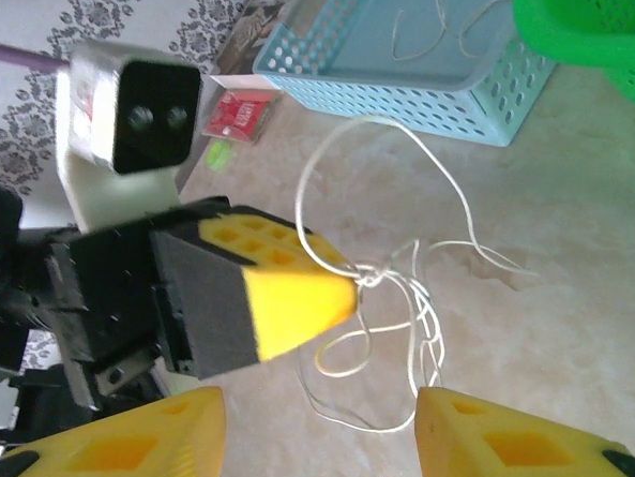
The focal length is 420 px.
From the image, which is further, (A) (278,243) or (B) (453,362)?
(B) (453,362)

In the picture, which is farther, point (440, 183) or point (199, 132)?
point (199, 132)

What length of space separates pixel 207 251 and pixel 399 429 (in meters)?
0.211

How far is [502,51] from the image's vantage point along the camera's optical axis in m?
0.248

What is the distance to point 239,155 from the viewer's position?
586 millimetres

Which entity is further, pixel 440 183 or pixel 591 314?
pixel 440 183

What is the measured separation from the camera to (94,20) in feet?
1.935

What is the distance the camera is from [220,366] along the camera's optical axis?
0.154m

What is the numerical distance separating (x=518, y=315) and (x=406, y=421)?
10.3 cm

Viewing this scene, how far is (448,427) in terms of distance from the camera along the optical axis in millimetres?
72

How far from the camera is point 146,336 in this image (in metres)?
0.169

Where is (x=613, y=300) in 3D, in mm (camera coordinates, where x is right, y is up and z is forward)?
(166, -35, 233)

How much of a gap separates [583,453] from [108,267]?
144mm

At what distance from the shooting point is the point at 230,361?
0.151 meters

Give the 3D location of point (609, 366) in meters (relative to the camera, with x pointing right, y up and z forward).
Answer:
(0.157, -0.069, 0.222)

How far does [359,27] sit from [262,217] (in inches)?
16.03

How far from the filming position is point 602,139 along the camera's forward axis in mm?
271
